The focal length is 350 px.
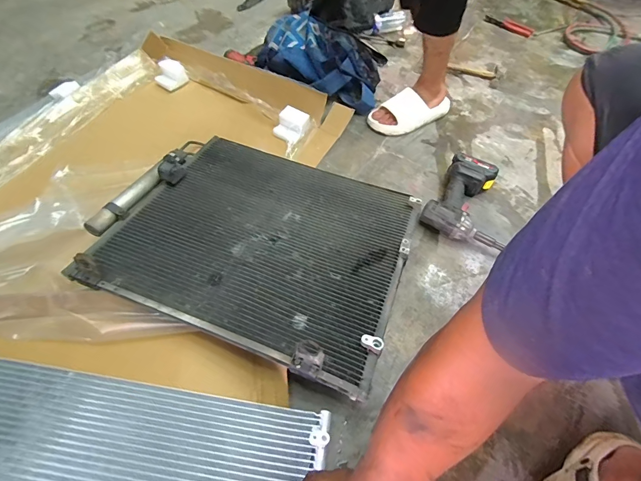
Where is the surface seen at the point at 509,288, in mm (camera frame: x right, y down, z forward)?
(126, 32, 231)

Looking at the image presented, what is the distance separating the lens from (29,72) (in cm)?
122.8

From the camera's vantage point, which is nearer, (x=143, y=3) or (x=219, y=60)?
(x=219, y=60)

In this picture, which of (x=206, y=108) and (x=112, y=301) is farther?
(x=206, y=108)

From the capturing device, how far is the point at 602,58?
461mm

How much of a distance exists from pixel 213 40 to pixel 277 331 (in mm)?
1249

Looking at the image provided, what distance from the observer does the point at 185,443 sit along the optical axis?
1.763ft

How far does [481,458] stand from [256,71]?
1103mm

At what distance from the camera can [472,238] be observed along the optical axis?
0.811 m

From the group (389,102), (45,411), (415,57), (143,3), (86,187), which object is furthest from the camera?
(143,3)

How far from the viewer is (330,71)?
1082mm

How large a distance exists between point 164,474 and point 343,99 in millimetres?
1050

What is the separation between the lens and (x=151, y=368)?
608mm

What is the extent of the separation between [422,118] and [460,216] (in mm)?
392

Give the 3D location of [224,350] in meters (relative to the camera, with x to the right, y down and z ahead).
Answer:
(-0.188, 0.214, 0.676)

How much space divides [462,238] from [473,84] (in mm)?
668

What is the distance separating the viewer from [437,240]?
83.8cm

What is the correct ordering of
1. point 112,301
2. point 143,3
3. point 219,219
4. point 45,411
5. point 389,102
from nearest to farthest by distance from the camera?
point 45,411
point 112,301
point 219,219
point 389,102
point 143,3

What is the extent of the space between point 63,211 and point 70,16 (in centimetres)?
114.5

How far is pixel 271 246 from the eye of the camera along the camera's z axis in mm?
764

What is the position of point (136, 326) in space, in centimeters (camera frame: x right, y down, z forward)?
(-35.0, 16.4, 66.3)

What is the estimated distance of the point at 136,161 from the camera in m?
0.984

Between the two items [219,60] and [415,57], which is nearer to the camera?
[219,60]
